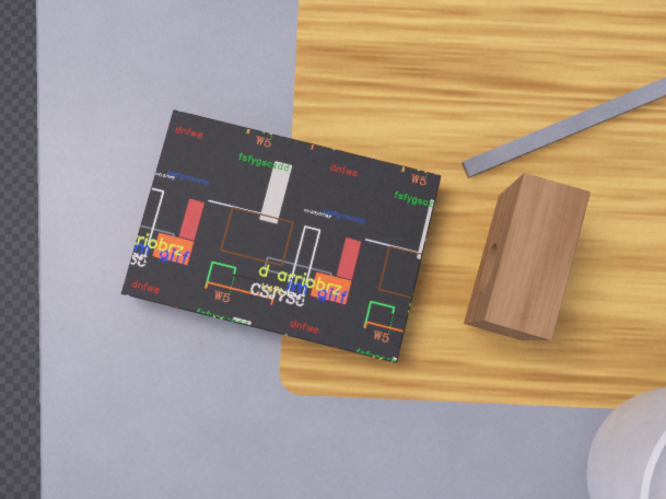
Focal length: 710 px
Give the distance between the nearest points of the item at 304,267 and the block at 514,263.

approx. 3.2 cm

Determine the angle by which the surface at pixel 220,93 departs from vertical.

approx. 90 deg

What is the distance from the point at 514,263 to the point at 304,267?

approx. 10.6 cm

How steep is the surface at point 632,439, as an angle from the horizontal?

approx. 87 deg

